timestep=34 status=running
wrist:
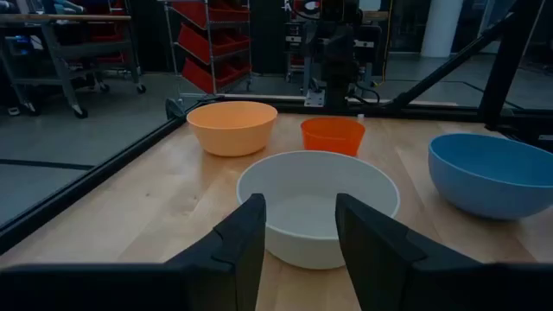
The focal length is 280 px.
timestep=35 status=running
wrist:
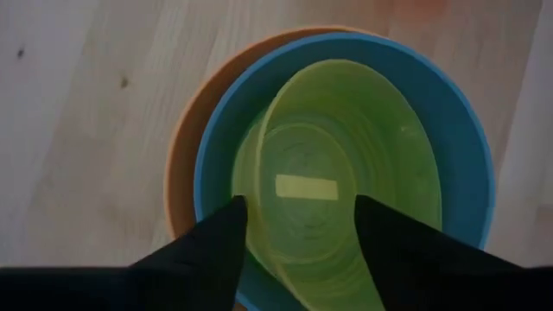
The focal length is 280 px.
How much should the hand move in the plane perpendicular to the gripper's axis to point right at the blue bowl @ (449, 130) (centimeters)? 8.4 centimetres to the right, 1.8 centimetres up
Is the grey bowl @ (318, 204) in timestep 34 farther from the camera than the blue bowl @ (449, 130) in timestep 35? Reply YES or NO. YES
